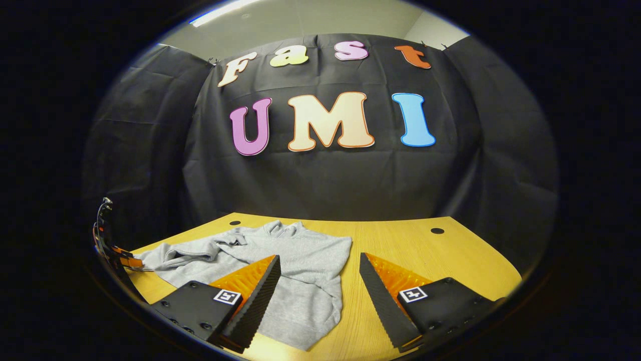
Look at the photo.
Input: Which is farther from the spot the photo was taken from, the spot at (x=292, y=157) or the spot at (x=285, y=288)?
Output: the spot at (x=292, y=157)
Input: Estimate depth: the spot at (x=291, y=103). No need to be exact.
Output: approx. 65 centimeters
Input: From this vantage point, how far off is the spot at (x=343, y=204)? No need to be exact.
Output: approx. 66 centimeters
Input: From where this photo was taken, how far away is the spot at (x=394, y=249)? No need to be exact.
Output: approx. 40 centimeters
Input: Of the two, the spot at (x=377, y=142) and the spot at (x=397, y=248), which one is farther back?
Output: the spot at (x=377, y=142)
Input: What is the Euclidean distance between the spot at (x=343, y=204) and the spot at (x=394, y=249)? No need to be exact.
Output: approx. 31 centimeters
